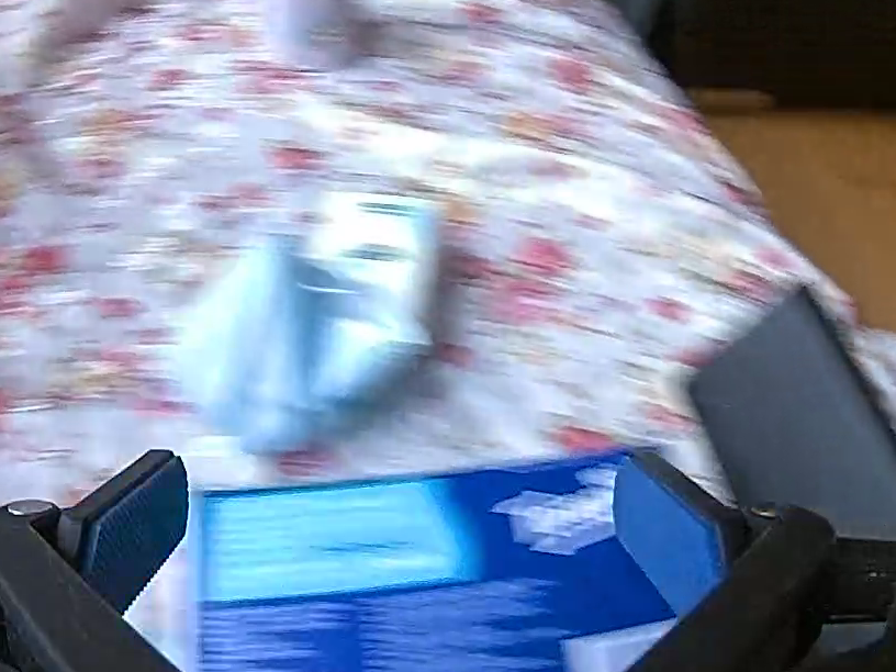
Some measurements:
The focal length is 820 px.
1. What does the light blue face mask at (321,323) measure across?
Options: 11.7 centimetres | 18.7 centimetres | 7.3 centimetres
7.3 centimetres
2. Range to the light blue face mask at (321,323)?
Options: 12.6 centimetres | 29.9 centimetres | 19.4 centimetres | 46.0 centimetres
29.9 centimetres
